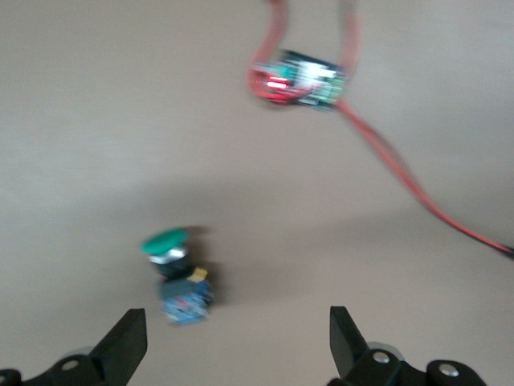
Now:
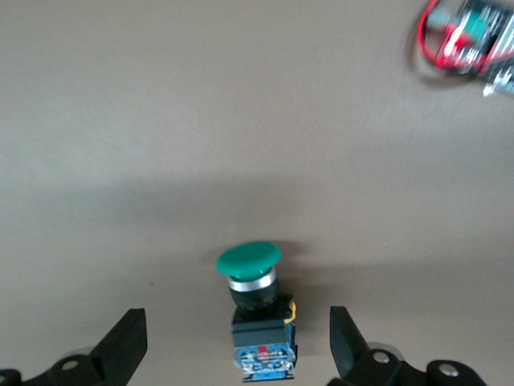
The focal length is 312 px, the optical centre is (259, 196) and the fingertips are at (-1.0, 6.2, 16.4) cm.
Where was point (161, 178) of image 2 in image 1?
[103, 192]
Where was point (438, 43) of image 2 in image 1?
[264, 83]
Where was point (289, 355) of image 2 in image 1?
[202, 304]
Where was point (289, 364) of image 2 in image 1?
[203, 311]
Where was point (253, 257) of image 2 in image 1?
[165, 239]
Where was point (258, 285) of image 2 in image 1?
[173, 258]
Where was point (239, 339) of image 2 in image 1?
[164, 296]
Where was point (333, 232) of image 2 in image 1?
[222, 215]
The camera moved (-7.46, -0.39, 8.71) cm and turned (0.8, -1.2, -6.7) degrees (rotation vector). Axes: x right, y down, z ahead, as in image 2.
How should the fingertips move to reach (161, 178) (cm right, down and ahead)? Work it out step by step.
Same point in image 1: (103, 192)
Lens distortion: small
Corrected for the turn = (103, 192) rotated by (-0.8, 1.2, 6.7) degrees = (112, 179)
Shift in x = 112 - 161 = -49 px
Pixels from centre = 112 - 259 = -147 px
Depth = (focal length * move right - pixels from centre * move ahead) / shift = (312 * (-7.46) - (-147) * 8.71) / (-49) = (-2327.52 - (-1280.37)) / (-49) = -1047.15 / (-49) = 21.4 cm
Right of the camera = (x - centre x) * depth / focal length = (161 - 259) * 21.4 / 312 = -6.7 cm
Down from the camera = (y - centre y) * depth / focal length = (178 - 196) * 21.4 / 312 = -1.2 cm
Offset = (right, down, depth) - fingertips = (-6.7, -1.2, 21.4) - (-1.0, 6.2, 16.4) = (-5.7, -7.4, 5.0) cm
Between the fingers? no
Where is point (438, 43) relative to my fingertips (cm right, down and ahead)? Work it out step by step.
Same point in image 1: (264, 83)
Lens distortion: small
Corrected for the turn = (264, 83) rotated by (-0.8, 1.2, 6.7) degrees = (283, 90)
Shift in x = 283 - 438 = -155 px
Pixels from centre = 283 - 259 = 24 px
Depth = (focal length * move right - pixels from centre * move ahead) / shift = (312 * (-7.46) - 24 * 8.71) / (-155) = (-2327.52 - 209.04) / (-155) = -2536.56 / (-155) = 16.4 cm
Right of the camera = (x - centre x) * depth / focal length = (438 - 259) * 16.4 / 312 = 9.4 cm
Down from the camera = (y - centre y) * depth / focal length = (43 - 196) * 16.4 / 312 = -8.0 cm
Offset = (right, down, depth) - fingertips = (9.4, -8.0, 16.4) - (-1.0, 6.2, 16.4) = (10.4, -14.2, 0.0) cm
Between the fingers? no
